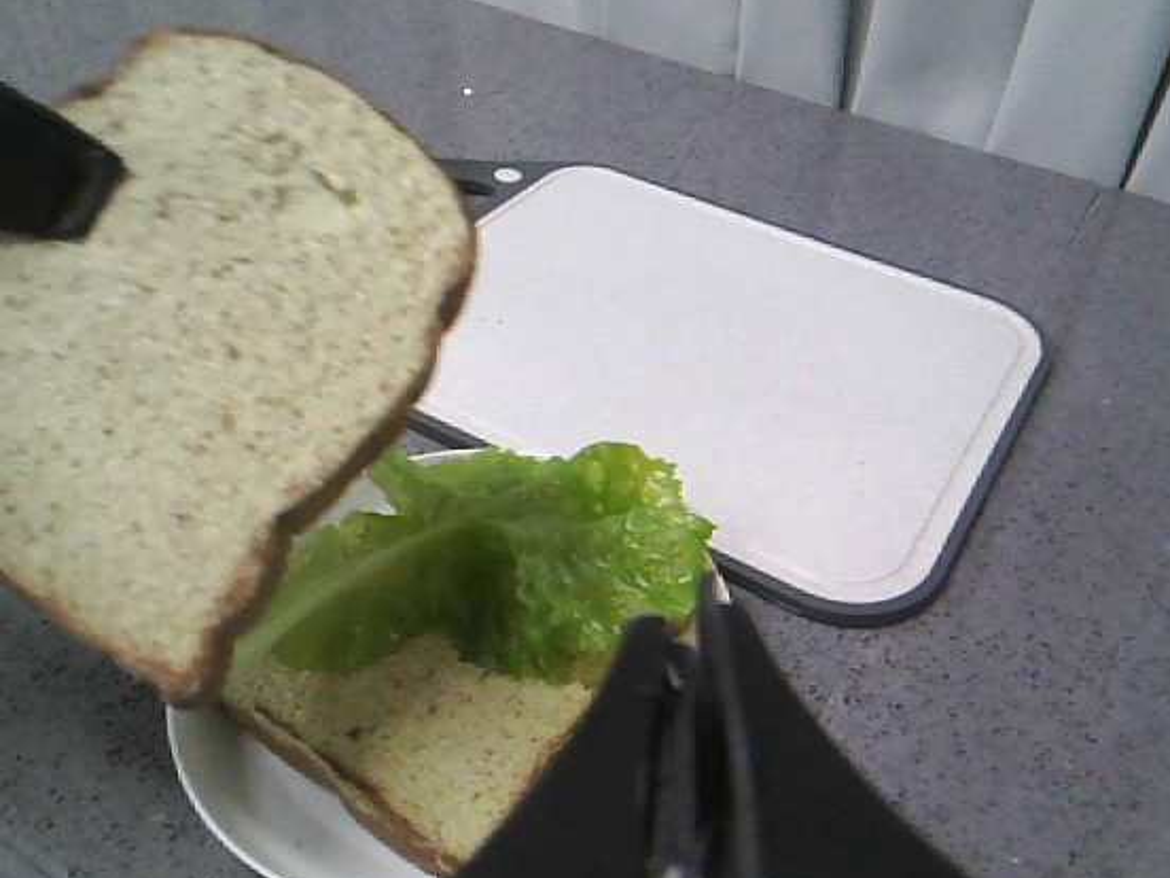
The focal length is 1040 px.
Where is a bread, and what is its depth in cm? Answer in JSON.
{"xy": [215, 357], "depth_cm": 24.1}
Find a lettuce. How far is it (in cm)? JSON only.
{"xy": [516, 556], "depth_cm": 33.8}
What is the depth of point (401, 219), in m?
0.257
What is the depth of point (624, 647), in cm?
10.3
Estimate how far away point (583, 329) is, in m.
0.511
